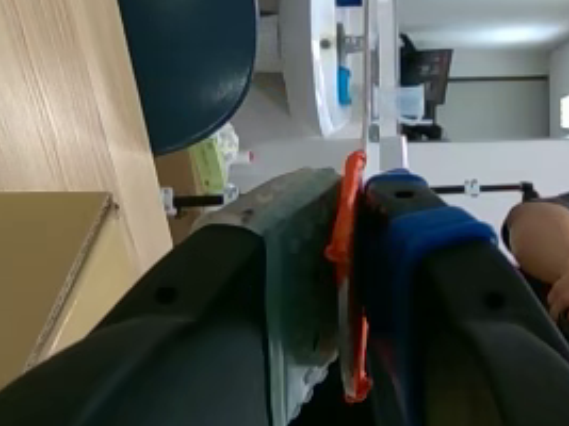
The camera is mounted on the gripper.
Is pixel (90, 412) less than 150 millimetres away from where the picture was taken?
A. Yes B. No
A
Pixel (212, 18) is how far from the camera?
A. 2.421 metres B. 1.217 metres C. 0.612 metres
C
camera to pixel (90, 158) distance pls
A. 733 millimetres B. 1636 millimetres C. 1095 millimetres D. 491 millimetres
D
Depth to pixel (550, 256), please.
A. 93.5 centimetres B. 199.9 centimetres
A
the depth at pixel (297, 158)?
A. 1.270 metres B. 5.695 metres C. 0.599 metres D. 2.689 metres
D
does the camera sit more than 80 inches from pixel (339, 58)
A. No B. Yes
B
